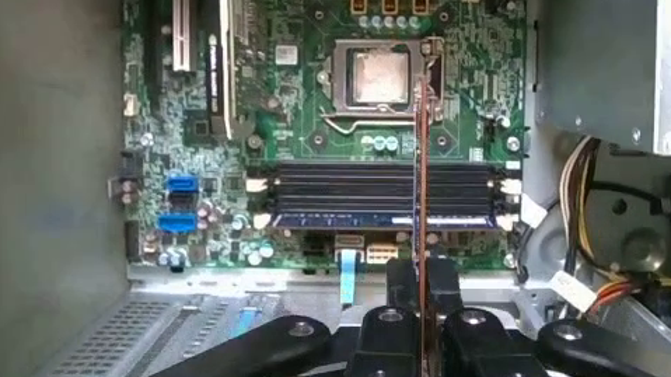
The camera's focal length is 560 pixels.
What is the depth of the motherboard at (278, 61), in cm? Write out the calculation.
Actual span ≈ 24.3 cm
Opposite edges: (123, 58), (524, 66)
Span in pixels = √((524 - 123)² + (66 - 58)²) = 401 px
Distance = focal length × actual span / span in pixels = 560 × 24.3 / 401 = 33.9 cm
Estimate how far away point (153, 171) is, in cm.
34.0
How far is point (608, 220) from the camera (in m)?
0.351
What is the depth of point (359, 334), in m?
0.117
